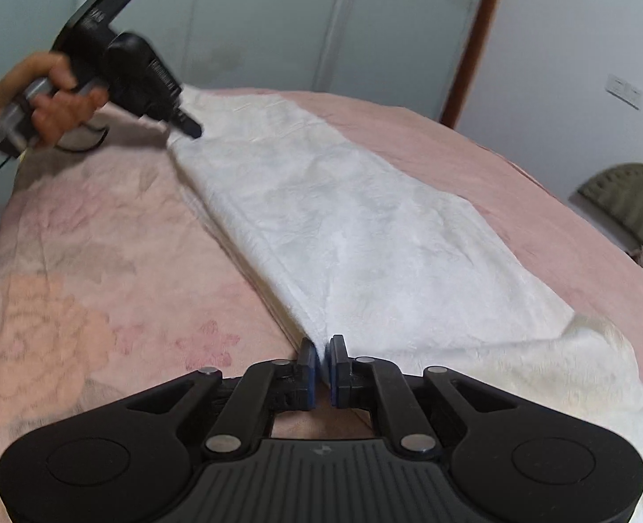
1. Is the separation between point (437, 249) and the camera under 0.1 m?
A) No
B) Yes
A) No
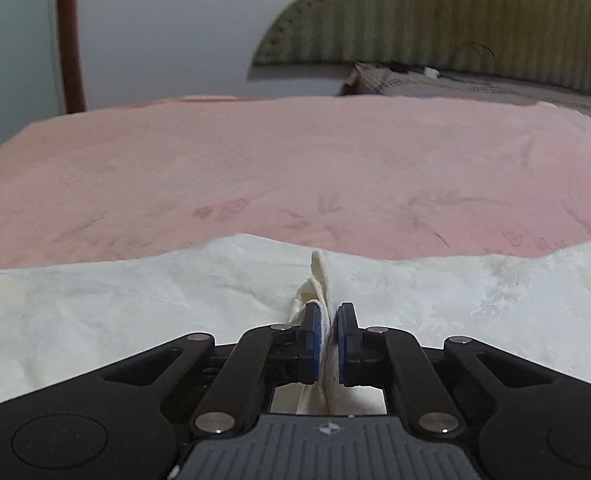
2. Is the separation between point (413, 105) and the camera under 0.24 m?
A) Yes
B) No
B) No
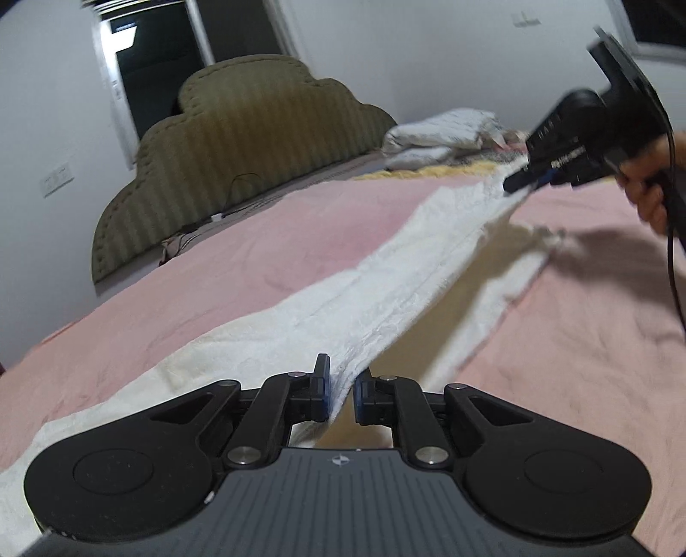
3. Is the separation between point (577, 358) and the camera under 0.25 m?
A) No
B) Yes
B) Yes
